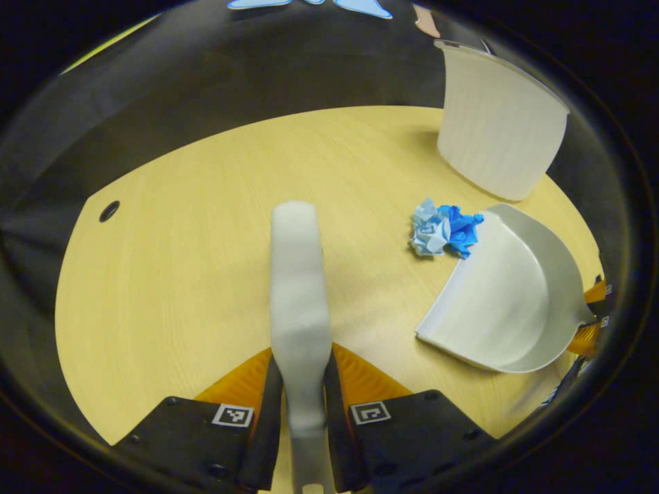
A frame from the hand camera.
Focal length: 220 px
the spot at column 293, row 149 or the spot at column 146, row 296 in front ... spot at column 146, row 296
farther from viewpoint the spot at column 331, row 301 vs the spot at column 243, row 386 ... spot at column 331, row 301
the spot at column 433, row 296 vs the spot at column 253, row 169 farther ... spot at column 253, row 169
